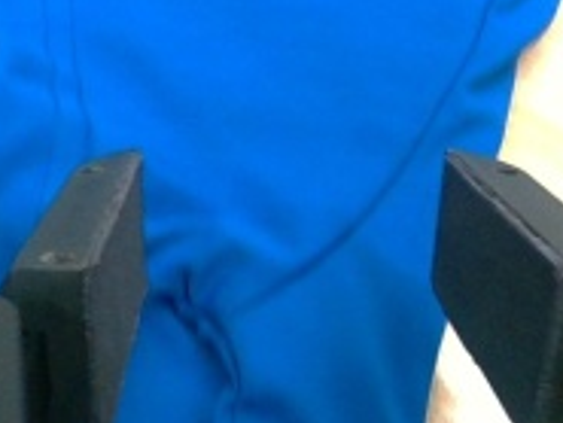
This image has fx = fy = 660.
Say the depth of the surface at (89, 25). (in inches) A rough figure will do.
6 in
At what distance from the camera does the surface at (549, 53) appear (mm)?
160 mm
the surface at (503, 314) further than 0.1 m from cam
no
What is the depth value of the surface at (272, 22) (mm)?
161 mm
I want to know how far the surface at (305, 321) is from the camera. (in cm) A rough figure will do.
11 cm
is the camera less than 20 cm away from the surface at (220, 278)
yes
